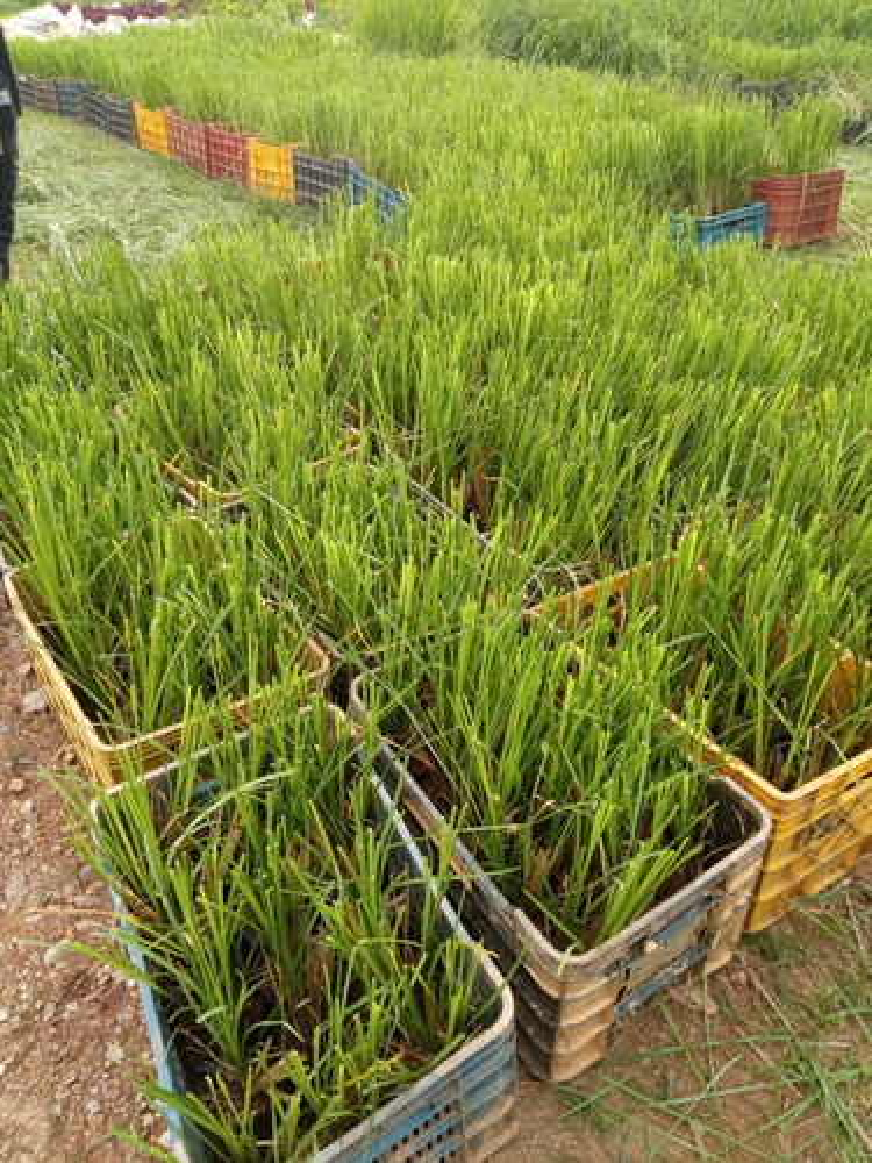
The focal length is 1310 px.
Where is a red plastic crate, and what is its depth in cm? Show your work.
Position in the image: (801, 205)
Opposite edges: (768, 217), (840, 194)
Size in pixels = sqrt((840 - 768)^2 + (217 - 194)^2) = 76 px
Physical size: about 27.0 cm
Depth = focal length * physical size / size in pixels = 1310 * 27.0 / 76 = 465.4 cm
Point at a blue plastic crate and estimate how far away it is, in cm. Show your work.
Position in the image: (722, 226)
Opposite edges: (673, 233), (763, 219)
Size in pixels = sqrt((763 - 673)^2 + (233 - 219)^2) = 91 px
Physical size: about 30.9 cm
Depth = focal length * physical size / size in pixels = 1310 * 30.9 / 91 = 444.8 cm
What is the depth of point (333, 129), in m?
4.993
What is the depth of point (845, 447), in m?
2.511
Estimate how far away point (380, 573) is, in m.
2.261
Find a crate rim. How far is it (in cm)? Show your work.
Position in the image: (635, 926)
Opposite edges: (403, 787), (705, 889)
Size in pixels = sqrt((705 - 403)^2 + (889 - 787)^2) = 319 px
Physical size: about 45.8 cm
Depth = focal length * physical size / size in pixels = 1310 * 45.8 / 319 = 188.1 cm
